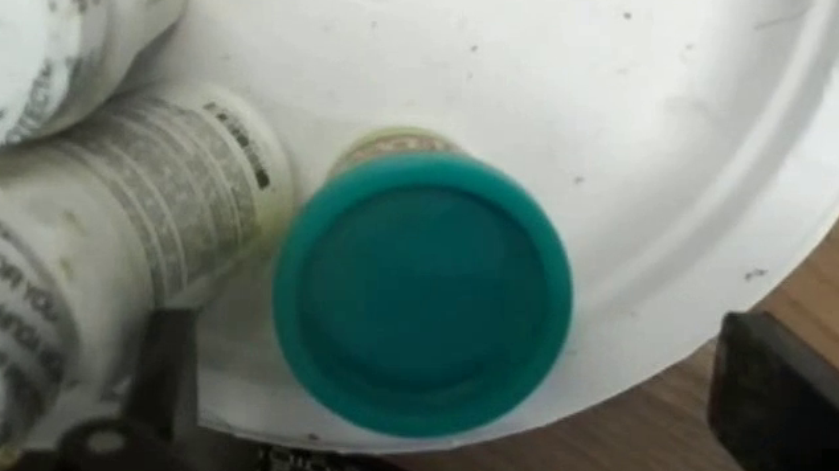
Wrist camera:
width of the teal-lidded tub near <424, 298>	5 centimetres.
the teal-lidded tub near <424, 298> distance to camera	17 centimetres.
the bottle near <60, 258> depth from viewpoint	13 centimetres.
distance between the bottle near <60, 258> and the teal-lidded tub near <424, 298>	6 centimetres.
